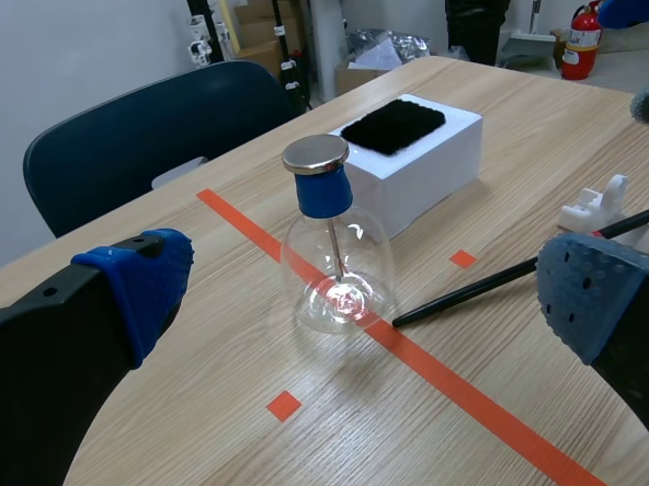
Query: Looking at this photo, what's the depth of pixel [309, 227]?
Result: 1.1 feet
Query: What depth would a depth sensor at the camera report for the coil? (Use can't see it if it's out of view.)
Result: can't see it
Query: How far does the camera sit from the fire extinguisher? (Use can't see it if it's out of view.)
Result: 7.5 feet
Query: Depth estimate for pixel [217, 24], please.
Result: 6.4 feet
